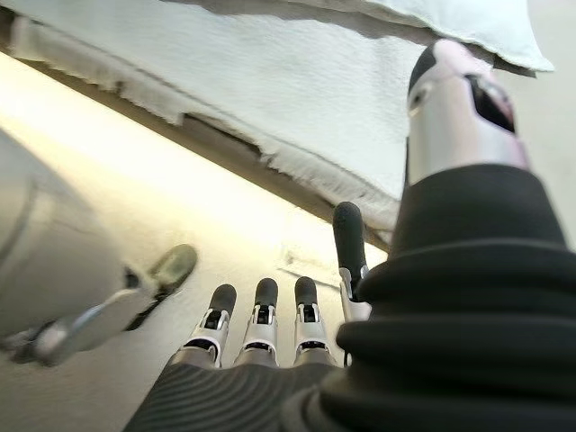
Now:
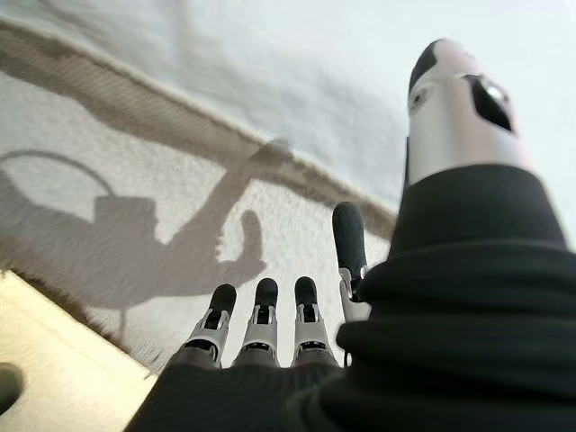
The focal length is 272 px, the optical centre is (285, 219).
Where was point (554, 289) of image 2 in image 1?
on the gripper
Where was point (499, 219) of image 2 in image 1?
on the gripper
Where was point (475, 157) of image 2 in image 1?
on the gripper
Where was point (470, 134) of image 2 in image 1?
on the gripper
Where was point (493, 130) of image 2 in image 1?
on the gripper
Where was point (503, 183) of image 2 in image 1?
on the gripper
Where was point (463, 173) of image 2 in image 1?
on the gripper
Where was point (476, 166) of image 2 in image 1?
on the gripper
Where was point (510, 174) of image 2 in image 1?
on the gripper
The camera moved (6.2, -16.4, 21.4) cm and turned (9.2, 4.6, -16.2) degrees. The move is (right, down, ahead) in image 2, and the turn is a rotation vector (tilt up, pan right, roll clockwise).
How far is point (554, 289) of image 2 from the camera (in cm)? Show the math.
Match in image 1: it moves with the camera, so can't triangulate
Depth by eye ≈ 4.4 cm
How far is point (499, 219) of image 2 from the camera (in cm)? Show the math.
Match in image 1: it moves with the camera, so can't triangulate
Depth by eye ≈ 4.8 cm
